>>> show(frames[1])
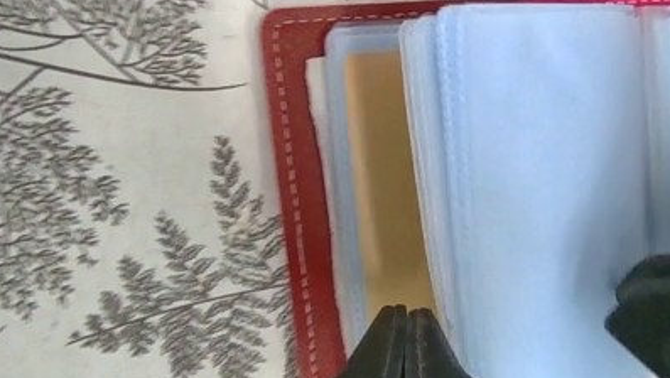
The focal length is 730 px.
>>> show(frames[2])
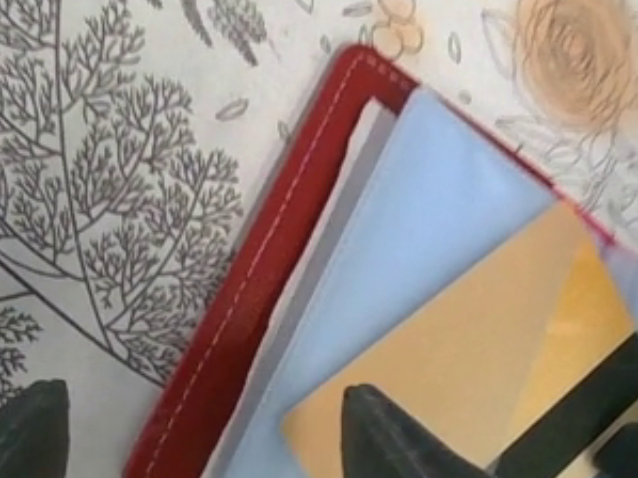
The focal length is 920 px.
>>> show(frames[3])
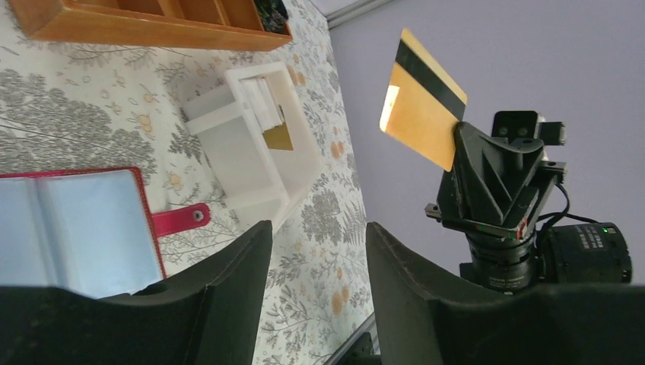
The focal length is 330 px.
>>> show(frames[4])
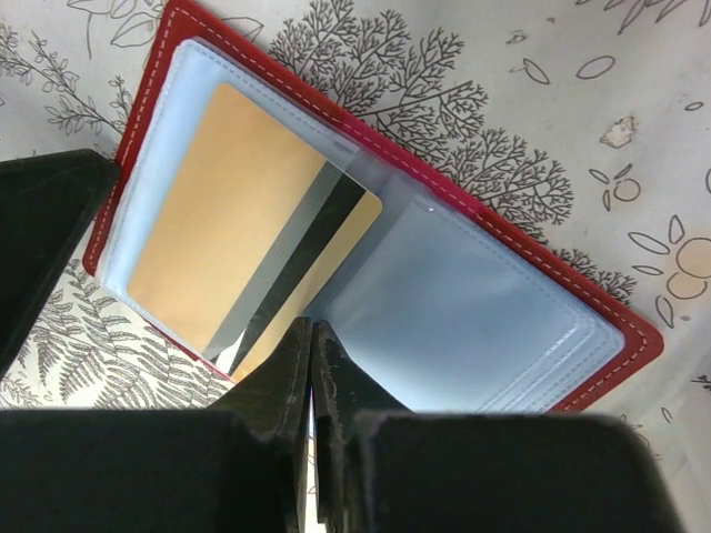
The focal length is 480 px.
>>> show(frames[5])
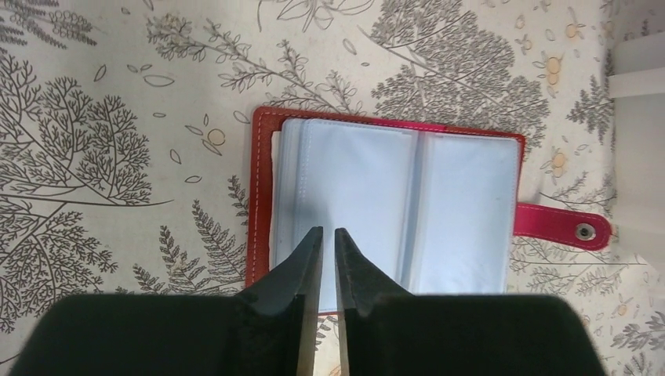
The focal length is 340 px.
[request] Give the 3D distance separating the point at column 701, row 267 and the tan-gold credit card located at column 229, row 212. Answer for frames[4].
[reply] They're about 12.3 centimeters apart.
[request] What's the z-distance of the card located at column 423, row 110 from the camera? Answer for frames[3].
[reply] I'd say 18.4 centimeters.
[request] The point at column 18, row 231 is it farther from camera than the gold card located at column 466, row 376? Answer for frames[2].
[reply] no
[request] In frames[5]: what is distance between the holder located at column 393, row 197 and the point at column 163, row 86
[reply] Best guess: 11.5 centimeters.
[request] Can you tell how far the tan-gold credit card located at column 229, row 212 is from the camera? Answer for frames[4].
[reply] Approximately 13.9 centimeters.
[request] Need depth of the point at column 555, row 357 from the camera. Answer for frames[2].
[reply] The point at column 555, row 357 sits about 20.0 centimeters away.
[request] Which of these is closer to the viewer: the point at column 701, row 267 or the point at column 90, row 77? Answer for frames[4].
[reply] The point at column 701, row 267 is nearer the lens.
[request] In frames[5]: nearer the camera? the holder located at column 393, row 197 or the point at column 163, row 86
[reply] The point at column 163, row 86 is closer.
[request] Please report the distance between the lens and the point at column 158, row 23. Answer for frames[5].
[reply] Roughly 13.6 centimeters.
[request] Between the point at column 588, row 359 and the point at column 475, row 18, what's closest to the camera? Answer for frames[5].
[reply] Closer: the point at column 588, row 359
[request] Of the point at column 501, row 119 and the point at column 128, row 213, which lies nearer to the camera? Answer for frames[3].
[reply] Closer: the point at column 128, row 213
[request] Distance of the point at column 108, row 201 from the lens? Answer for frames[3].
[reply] 24.6 centimeters.
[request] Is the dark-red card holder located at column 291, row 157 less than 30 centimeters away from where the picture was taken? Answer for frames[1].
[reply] yes
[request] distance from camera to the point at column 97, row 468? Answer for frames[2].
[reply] 16.2 centimeters from the camera.
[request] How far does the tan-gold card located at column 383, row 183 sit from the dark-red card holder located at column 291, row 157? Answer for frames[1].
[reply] It comes to 2.3 centimeters.
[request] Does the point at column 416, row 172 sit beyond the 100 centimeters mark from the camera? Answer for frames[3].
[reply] no
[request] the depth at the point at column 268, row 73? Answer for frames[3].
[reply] Roughly 36.1 centimeters.
